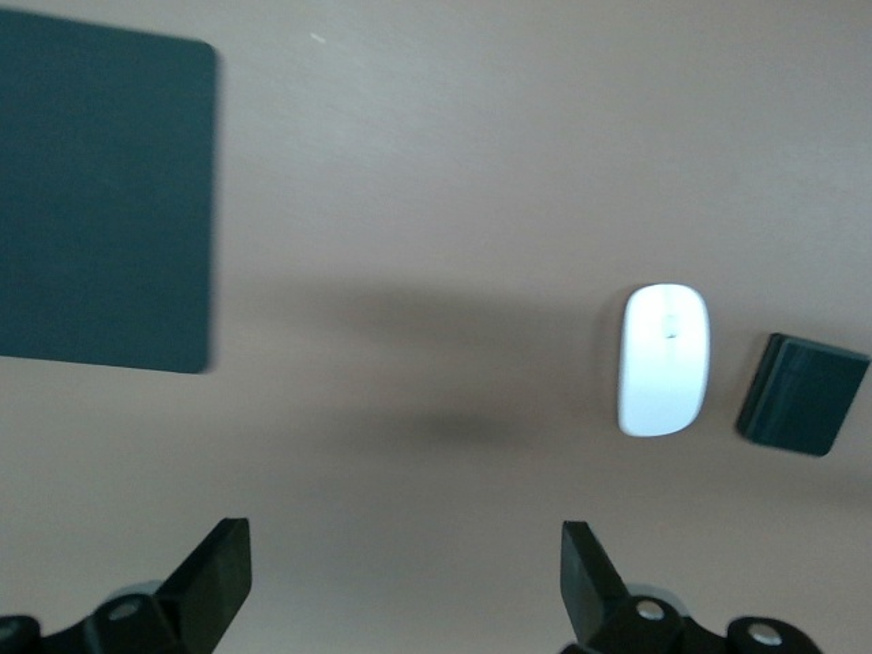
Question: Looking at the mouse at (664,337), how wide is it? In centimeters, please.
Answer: 6.1 centimeters

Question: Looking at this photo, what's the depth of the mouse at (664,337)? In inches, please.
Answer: 14.3 inches

